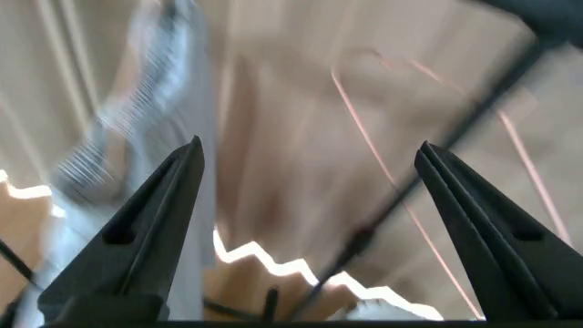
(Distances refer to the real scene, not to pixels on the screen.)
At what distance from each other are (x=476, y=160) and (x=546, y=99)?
18.8cm

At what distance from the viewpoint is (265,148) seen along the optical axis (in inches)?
29.43

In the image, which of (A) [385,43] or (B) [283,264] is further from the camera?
(B) [283,264]

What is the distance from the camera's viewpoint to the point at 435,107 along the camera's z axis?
0.614 m

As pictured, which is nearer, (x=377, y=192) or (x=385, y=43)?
(x=385, y=43)

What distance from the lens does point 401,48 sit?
51.9 centimetres

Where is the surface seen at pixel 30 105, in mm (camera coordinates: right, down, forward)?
(-602, -140, 671)

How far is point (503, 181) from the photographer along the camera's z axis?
0.756 metres

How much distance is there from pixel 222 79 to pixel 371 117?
322 mm

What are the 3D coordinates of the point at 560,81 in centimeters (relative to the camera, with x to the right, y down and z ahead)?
(50.1, -15.8, 54.7)

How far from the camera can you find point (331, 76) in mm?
575

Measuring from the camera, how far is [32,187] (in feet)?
3.229

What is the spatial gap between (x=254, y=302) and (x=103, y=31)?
0.891m

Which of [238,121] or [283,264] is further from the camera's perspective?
[283,264]

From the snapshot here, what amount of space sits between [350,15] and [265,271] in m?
0.892

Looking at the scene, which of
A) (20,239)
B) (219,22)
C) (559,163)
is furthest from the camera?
(20,239)

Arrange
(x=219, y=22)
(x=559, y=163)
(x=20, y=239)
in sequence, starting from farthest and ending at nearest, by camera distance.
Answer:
1. (x=20, y=239)
2. (x=559, y=163)
3. (x=219, y=22)

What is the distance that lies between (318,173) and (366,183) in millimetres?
139

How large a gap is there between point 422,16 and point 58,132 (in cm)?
85.0

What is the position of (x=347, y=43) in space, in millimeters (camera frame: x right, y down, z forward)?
(99, -216, 520)

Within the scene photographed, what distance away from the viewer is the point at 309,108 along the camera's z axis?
0.638m

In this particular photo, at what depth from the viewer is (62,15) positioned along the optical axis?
519 mm

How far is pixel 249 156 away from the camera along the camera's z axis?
77.2 centimetres
